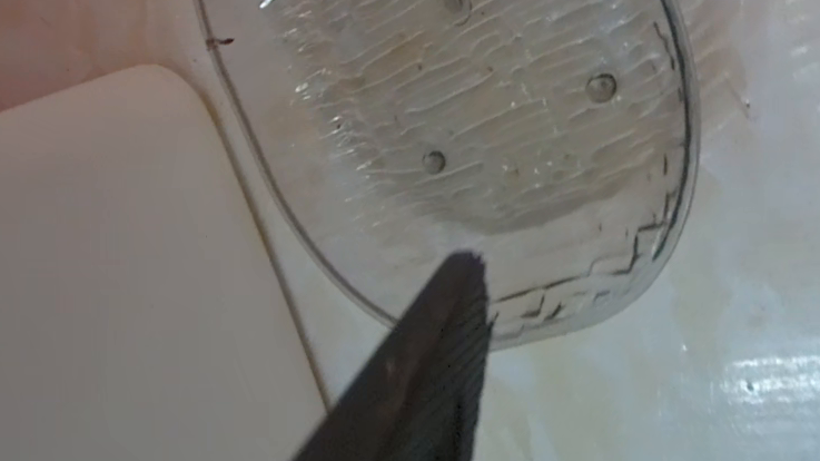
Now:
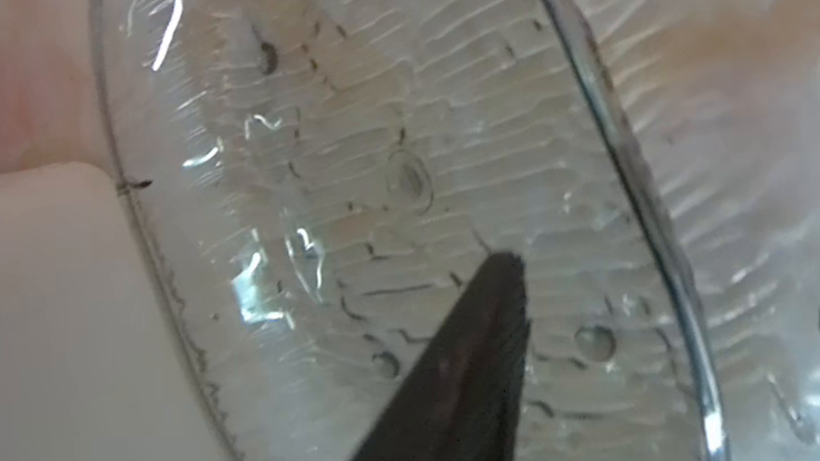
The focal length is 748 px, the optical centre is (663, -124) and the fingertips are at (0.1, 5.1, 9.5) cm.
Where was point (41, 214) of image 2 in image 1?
[109, 107]
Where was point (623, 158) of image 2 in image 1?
out of view
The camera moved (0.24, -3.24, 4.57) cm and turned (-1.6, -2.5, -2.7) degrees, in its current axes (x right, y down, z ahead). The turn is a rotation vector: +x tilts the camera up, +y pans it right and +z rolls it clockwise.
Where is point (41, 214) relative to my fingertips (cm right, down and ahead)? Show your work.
In image 1: (109, 107)
Lens distortion: small
Corrected for the turn = (109, 107) rotated by (1.6, 2.5, 2.7) degrees = (153, 53)
Parallax in y = 53 - 214 = -161 px
Pixels from centre = 53 - (-124) = 177 px
Depth = (focal length * move down - pixels from centre * move ahead) / parallax = (748 * (-3.24) - 177 * 4.57) / (-161) = (-2423.52 - 808.89) / (-161) = -3232.41 / (-161) = 20.1 cm
Right of the camera ~ -16.8 cm
Down from the camera ~ 8.5 cm
From the fingertips = (right, down, depth) - fingertips = (-16.8, 8.5, 20.1) - (0.1, 5.1, 9.5) = (-16.9, 3.4, 10.6) cm
Between the fingers? no
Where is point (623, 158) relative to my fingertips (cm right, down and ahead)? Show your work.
In image 1: out of view, so can't triangulate
Depth by eye ~ 11.5 cm
Right of the camera ~ -0.6 cm
Down from the camera ~ 4.1 cm
From the fingertips = (right, down, depth) - fingertips = (-0.6, 4.1, 11.5) - (0.1, 5.1, 9.5) = (-0.7, -1.0, 2.0) cm
Between the fingers? no
